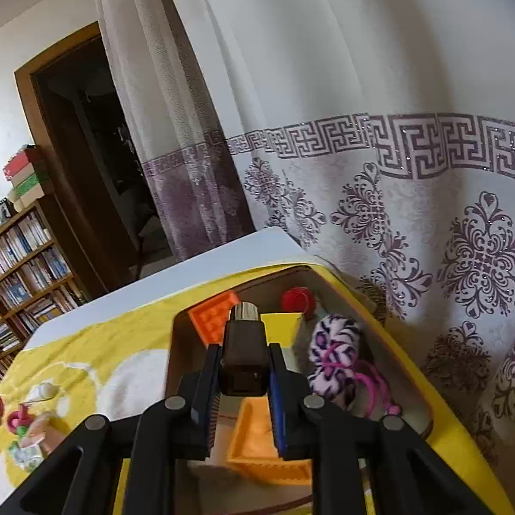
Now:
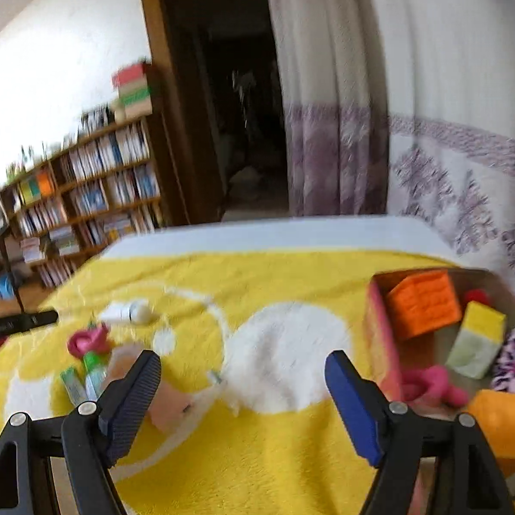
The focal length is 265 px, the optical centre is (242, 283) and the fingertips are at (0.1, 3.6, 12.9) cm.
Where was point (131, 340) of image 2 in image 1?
[45, 410]
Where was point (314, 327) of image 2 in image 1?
[155, 368]
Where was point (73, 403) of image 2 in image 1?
[18, 465]
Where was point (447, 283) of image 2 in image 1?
[236, 300]
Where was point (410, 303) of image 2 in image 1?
[199, 332]
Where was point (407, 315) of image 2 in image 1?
[203, 341]
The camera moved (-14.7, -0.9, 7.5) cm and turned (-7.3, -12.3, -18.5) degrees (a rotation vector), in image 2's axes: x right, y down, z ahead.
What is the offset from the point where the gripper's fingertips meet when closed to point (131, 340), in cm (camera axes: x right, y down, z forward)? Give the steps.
In image 1: (45, 410)
Lens distortion: too large to triangulate
Estimated depth ≈ 31.4 cm
Right of the camera ≈ -14.2 cm
Down from the camera ≈ 7.3 cm
From the fingertips = (right, down, depth) - fingertips = (-14.2, 7.3, 31.4) - (0.1, 3.6, 12.9) = (-14.3, 3.7, 18.5) cm
Between the fingers? no
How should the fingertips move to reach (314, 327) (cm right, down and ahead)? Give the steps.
In image 1: (155, 368)
Lens distortion: too large to triangulate
Estimated depth ≈ 28.3 cm
Right of the camera ≈ 8.0 cm
Down from the camera ≈ 4.8 cm
From the fingertips = (right, down, depth) - fingertips = (8.0, 4.8, 28.3) - (0.1, 3.6, 12.9) = (7.9, 1.2, 15.4) cm
Between the fingers? no
